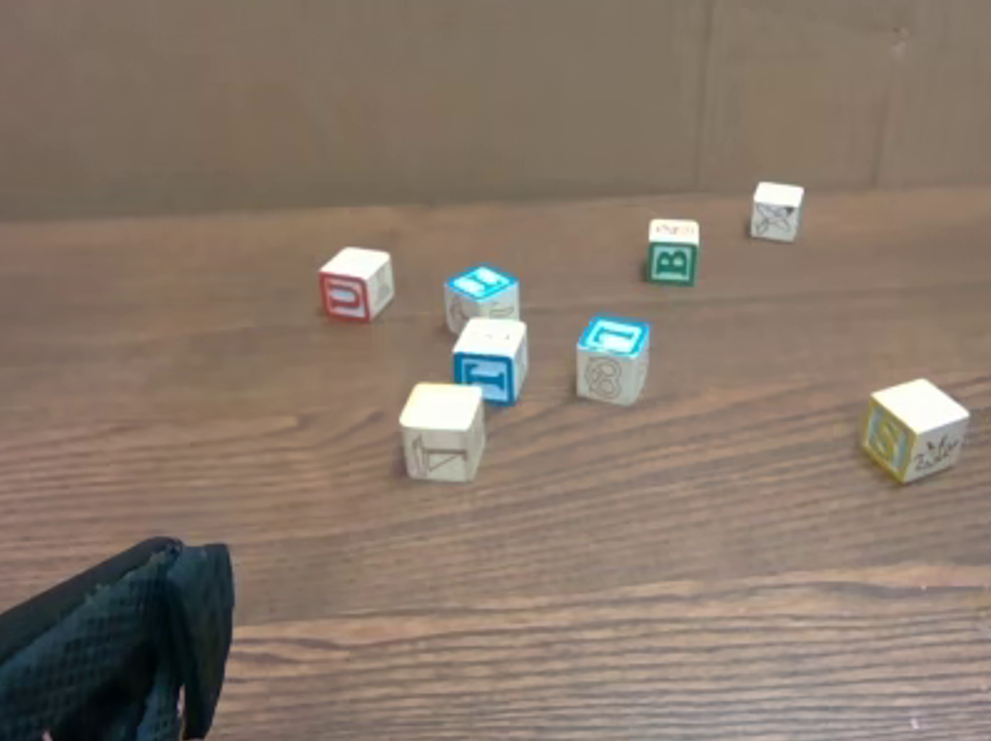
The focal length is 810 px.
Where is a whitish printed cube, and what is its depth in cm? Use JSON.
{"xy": [914, 430], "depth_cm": 33.9}
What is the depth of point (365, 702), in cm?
26.0
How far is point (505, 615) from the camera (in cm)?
29.1
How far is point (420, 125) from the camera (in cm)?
61.2
